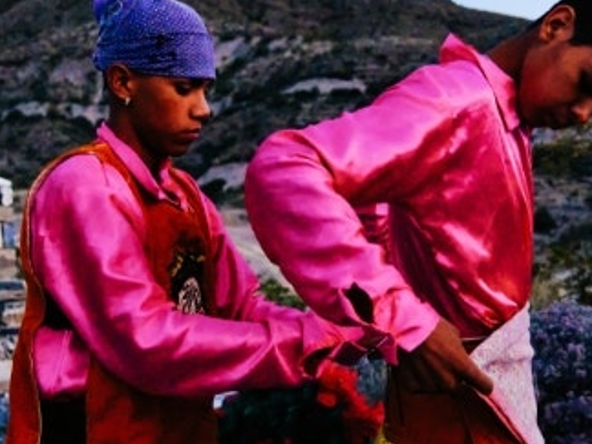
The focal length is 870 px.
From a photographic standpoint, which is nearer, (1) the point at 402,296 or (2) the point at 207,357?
(1) the point at 402,296

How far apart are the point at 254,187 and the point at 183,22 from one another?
61 centimetres

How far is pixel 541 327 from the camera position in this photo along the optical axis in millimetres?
3967

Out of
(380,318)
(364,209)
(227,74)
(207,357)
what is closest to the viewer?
(380,318)

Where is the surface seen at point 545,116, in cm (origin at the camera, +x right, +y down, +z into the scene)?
(43, -18, 148)

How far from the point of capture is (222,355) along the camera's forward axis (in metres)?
1.38

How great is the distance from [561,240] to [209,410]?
15.9 metres

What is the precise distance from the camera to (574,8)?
144 centimetres

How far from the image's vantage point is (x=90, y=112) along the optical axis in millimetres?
42314

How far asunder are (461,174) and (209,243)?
26.9 inches

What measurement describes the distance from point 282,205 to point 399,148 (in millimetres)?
229

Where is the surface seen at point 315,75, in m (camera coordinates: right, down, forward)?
(0.88, -6.52, 38.99)

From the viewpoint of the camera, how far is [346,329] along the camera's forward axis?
4.09 feet

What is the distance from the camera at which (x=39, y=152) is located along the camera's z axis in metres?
38.0

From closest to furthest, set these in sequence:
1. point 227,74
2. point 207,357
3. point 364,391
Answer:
point 207,357, point 364,391, point 227,74

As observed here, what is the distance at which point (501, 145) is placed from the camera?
145 centimetres

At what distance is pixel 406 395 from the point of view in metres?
1.56

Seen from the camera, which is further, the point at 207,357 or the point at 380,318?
the point at 207,357

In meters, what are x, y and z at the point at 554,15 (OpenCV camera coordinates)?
(0.44, -0.36, 1.46)

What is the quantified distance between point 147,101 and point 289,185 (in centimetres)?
64

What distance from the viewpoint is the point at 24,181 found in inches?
1319

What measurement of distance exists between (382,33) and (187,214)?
52.8 meters
